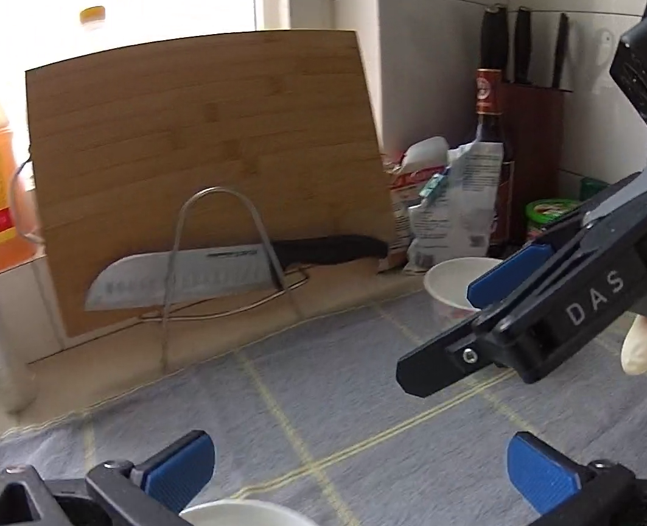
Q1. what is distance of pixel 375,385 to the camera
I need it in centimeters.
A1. The depth is 34.9 centimeters.

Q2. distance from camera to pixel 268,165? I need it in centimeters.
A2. It's roughly 43.2 centimeters from the lens.

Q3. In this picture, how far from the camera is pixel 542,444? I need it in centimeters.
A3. It's roughly 10.9 centimeters from the lens.

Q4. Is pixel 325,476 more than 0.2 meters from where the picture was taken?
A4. Yes.

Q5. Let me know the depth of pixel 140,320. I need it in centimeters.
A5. Its depth is about 47.3 centimeters.

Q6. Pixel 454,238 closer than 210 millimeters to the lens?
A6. No.

